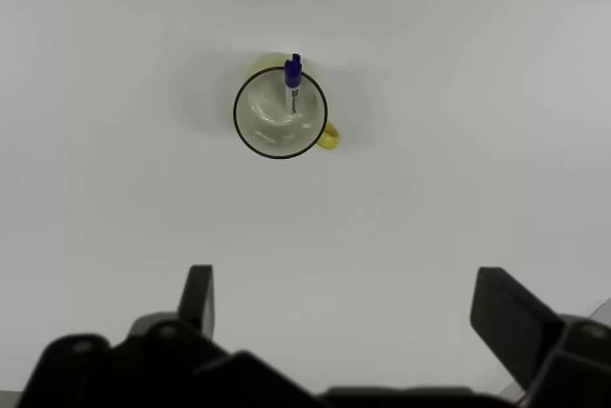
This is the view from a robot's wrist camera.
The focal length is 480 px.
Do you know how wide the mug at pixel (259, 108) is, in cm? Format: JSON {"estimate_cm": 9.9}
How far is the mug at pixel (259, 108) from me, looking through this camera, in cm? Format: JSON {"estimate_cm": 54.8}
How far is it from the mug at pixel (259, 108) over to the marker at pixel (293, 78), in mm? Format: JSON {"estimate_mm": 107}
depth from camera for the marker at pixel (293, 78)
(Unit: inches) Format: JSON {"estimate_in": 17.6}
